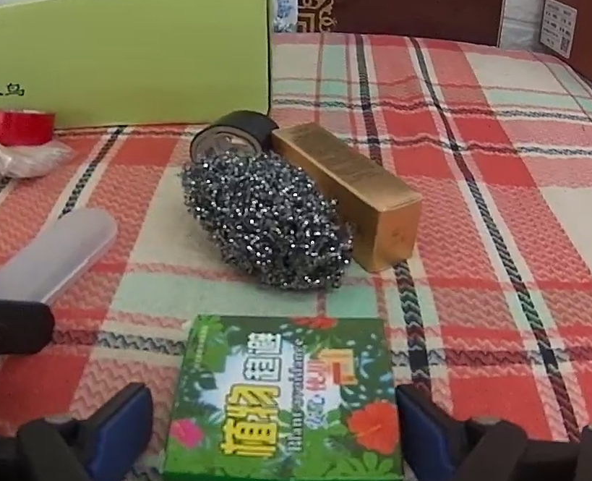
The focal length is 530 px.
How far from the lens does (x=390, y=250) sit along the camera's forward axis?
0.212 metres

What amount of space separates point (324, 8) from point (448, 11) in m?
0.122

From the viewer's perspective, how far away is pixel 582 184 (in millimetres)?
279

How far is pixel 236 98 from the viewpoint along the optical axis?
1.013 feet

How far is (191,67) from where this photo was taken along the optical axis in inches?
11.61

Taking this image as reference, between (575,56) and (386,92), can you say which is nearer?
(386,92)

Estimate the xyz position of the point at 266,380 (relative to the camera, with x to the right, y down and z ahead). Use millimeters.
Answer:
(-7, 35, 131)

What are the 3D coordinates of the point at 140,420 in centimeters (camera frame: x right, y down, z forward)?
(-3.6, 4.2, 11.6)

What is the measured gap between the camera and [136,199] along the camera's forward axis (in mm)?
250

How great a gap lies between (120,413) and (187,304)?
0.292 ft

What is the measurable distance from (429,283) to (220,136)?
0.397ft

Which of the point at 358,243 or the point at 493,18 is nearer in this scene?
the point at 358,243

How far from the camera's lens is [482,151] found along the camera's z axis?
30.5 cm

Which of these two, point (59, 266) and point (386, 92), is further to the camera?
point (386, 92)

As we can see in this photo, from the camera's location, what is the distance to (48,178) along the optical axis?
265 millimetres

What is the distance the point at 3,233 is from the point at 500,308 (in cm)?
22.1

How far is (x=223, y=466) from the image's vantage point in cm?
11.0

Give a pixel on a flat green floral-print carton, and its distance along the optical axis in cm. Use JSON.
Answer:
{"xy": [285, 411], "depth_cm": 12.2}
